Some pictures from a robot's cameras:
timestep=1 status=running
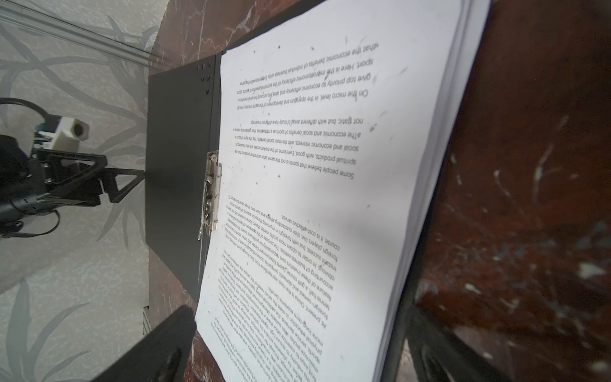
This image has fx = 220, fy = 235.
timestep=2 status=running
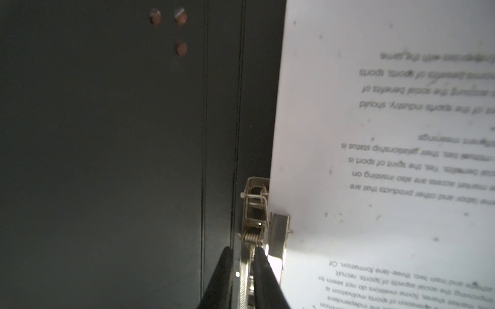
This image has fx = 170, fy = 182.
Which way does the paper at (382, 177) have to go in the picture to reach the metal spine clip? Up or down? Down
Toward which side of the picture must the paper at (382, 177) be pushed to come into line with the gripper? Left
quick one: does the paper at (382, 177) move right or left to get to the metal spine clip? Left
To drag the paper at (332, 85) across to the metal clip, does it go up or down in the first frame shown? Down
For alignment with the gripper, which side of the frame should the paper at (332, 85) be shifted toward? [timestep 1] Left
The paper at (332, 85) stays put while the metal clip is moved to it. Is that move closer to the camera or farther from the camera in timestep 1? Closer
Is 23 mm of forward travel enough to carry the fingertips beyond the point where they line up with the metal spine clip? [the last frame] Yes
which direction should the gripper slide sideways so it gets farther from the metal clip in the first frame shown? Right
